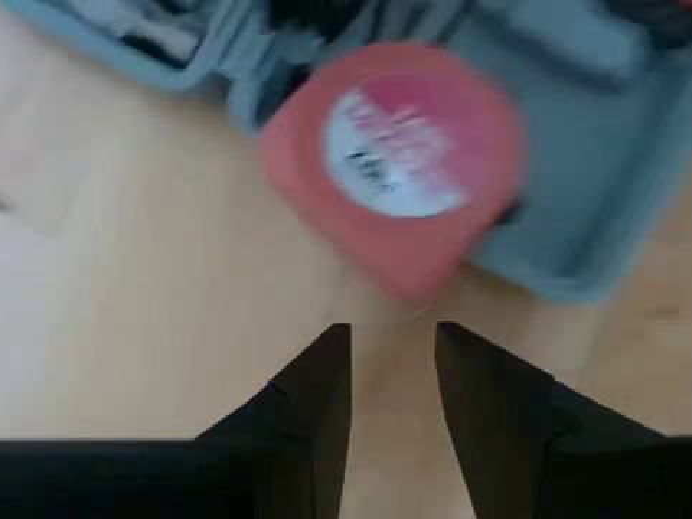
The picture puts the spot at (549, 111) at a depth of 155mm.
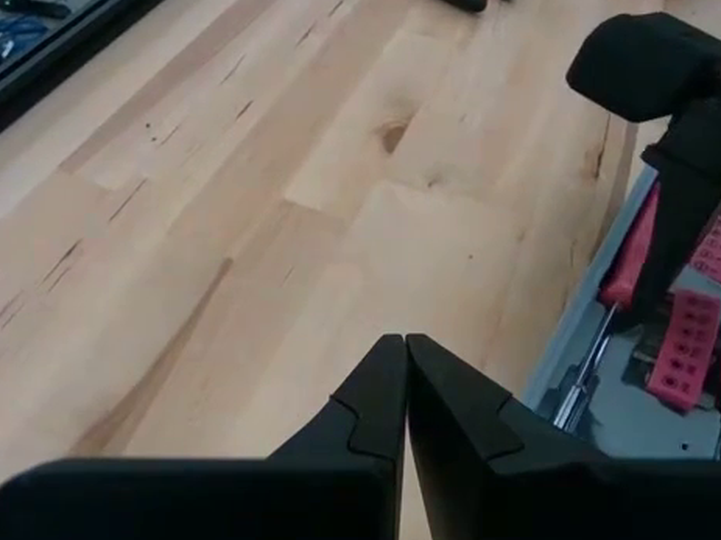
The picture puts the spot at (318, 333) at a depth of 235mm.
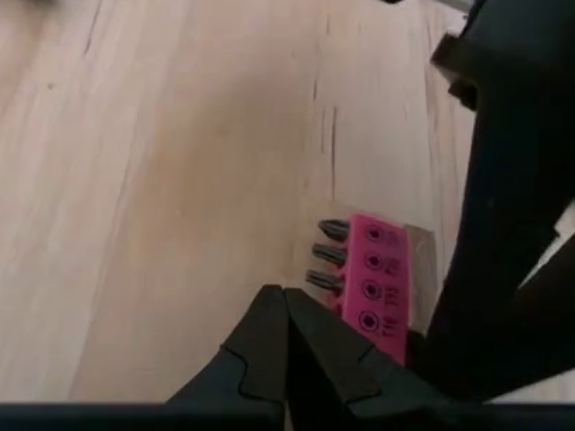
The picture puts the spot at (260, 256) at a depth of 129mm.
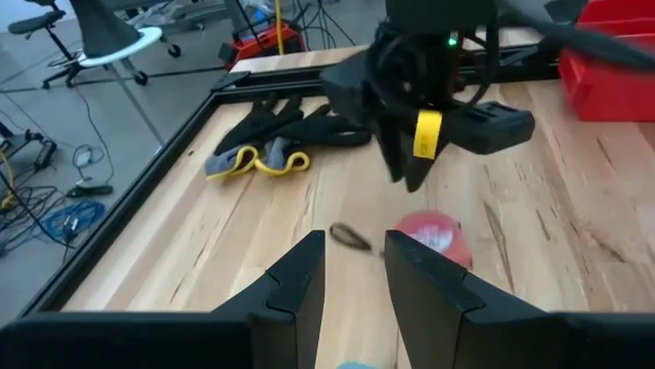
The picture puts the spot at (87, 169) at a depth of 2285mm.
